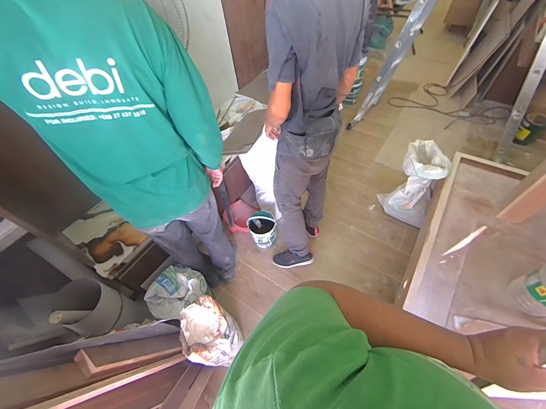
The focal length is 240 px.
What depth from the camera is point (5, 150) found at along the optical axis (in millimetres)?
1037

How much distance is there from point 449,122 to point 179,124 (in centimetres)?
240.3

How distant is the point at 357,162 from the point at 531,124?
1281mm

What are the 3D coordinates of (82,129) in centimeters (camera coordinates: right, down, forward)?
(-44.7, -17.7, 57.5)

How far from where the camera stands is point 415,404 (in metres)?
0.175

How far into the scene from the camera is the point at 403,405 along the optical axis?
0.170 meters

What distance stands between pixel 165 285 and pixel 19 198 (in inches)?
28.99

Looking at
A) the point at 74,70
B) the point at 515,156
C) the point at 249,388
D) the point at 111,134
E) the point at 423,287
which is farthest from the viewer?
the point at 515,156

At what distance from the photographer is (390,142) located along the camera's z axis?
2157 millimetres

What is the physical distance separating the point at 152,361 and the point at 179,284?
0.359m

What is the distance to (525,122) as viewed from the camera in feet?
6.074

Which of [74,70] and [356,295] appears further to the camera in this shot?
[74,70]

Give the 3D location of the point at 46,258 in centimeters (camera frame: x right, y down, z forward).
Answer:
(-106.1, 25.2, 114.9)

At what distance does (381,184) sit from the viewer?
190.6 centimetres

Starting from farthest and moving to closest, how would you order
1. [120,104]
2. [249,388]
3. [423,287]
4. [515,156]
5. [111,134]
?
[515,156] > [423,287] > [111,134] > [120,104] > [249,388]

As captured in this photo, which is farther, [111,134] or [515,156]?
[515,156]

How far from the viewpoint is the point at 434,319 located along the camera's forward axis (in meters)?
1.000

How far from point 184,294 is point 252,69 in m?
1.709

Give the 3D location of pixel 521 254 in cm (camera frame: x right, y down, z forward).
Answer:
(114.2, 23.1, 112.8)

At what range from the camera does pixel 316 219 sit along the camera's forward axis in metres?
1.534

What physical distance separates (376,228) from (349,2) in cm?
129.7

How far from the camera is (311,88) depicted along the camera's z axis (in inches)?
30.60

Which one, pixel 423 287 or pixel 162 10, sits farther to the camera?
pixel 423 287
